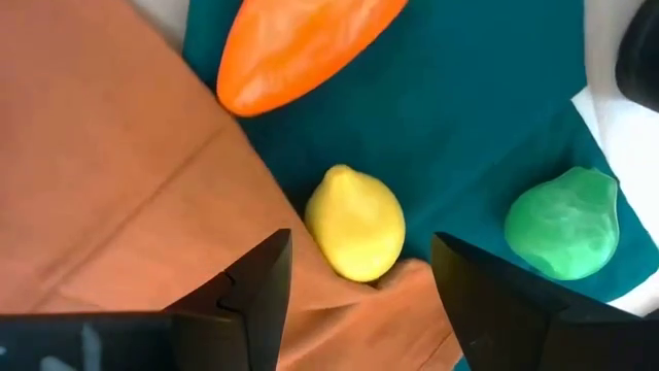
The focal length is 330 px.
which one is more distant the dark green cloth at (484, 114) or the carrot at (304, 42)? Of the dark green cloth at (484, 114) and the carrot at (304, 42), the more distant from the viewpoint is the dark green cloth.
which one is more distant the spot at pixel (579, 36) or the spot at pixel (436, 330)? Of the spot at pixel (579, 36) and the spot at pixel (436, 330), the more distant from the viewpoint is the spot at pixel (436, 330).
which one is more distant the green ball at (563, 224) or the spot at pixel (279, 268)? Of the green ball at (563, 224) and the spot at pixel (279, 268), the more distant from the viewpoint is the green ball at (563, 224).
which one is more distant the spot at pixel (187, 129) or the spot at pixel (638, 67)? Of the spot at pixel (187, 129) and the spot at pixel (638, 67), the more distant from the viewpoint is the spot at pixel (638, 67).
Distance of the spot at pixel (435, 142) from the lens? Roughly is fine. From the lens, the spot at pixel (435, 142) is about 154 mm away.
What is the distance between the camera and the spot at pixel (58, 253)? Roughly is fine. The distance from the camera to the spot at pixel (58, 253) is 143 mm.
